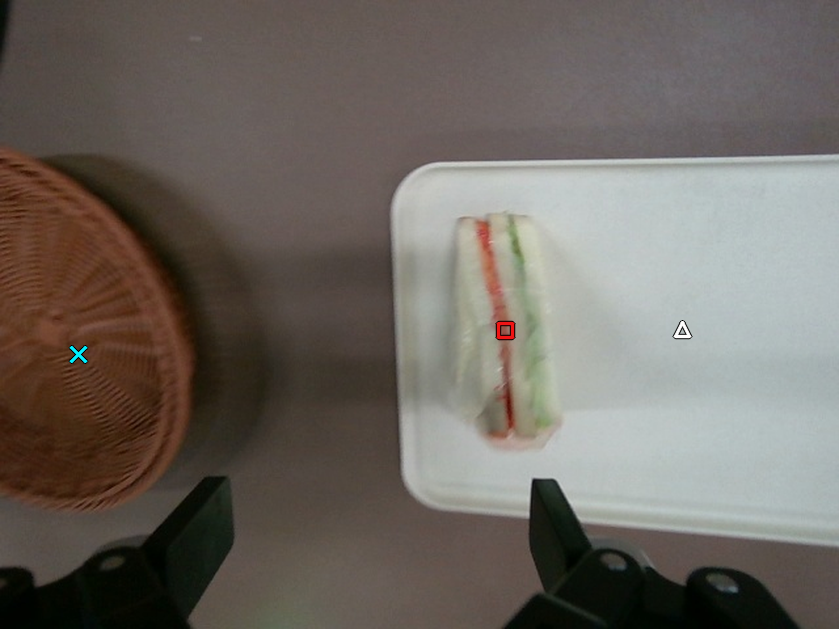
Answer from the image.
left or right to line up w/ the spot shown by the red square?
right
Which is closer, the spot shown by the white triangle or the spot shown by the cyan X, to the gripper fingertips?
spot shown by the white triangle
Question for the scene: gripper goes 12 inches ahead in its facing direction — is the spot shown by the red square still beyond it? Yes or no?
No.
